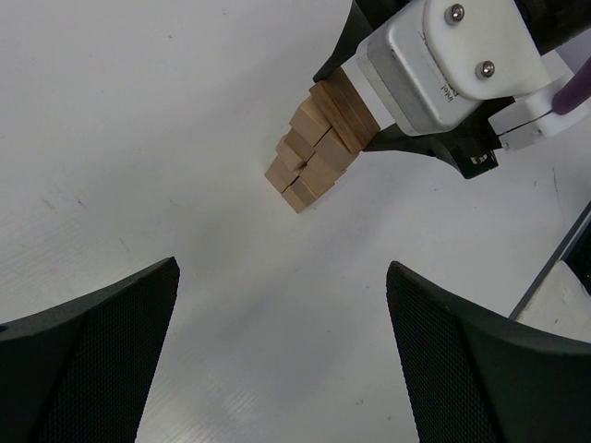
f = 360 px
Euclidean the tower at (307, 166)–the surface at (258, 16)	26.4 centimetres
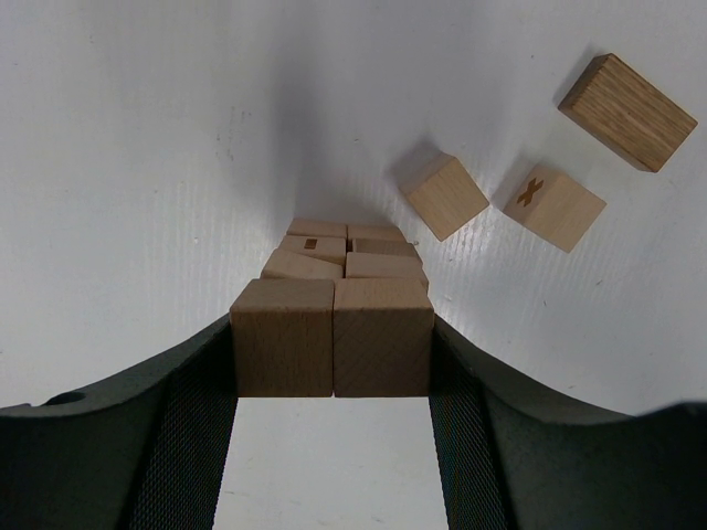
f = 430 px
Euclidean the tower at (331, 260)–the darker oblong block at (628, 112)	16.2 centimetres
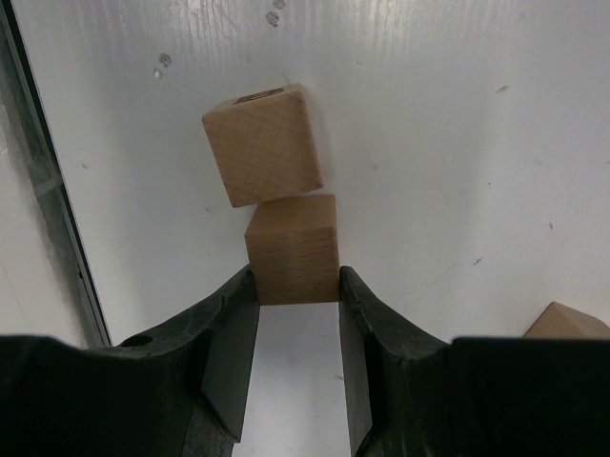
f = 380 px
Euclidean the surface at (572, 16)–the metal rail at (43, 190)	20.0 centimetres
